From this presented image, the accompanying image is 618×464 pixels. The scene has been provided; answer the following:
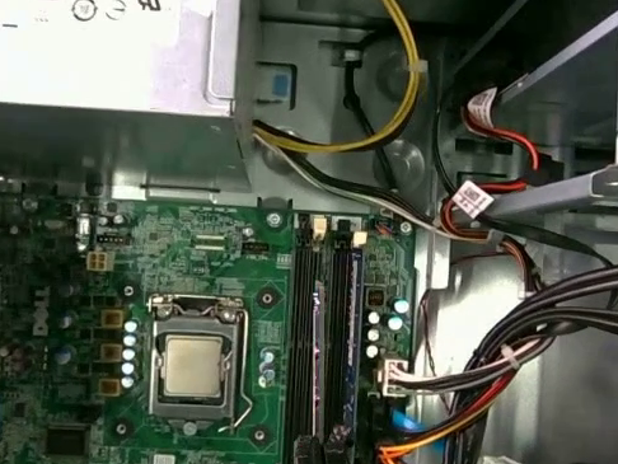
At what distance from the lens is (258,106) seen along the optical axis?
292 mm

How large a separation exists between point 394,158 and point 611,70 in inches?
4.93

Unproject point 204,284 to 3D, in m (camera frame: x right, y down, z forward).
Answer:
(-0.057, 0.029, 0.272)

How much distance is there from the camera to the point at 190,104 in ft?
0.44

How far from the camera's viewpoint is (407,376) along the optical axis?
0.24 metres

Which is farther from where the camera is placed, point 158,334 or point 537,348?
point 158,334

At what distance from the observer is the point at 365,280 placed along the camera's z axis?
10.93 inches

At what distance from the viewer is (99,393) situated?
0.26 m

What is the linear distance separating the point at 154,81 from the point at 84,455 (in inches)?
8.62

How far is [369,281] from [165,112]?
0.559ft

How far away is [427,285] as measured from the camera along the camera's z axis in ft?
0.95

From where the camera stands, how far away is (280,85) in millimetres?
293

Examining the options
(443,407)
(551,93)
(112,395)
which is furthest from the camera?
(443,407)

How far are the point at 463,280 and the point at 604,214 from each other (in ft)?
0.27

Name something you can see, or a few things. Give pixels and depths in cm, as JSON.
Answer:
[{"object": "thin blue ram stick", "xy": [354, 331], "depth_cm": 25.6}, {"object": "CPU socket", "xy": [195, 369], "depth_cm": 26.3}]

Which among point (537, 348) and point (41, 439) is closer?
point (537, 348)

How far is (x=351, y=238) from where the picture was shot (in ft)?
0.87

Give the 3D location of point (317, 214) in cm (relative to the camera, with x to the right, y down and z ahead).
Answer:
(0.4, -0.9, 27.9)
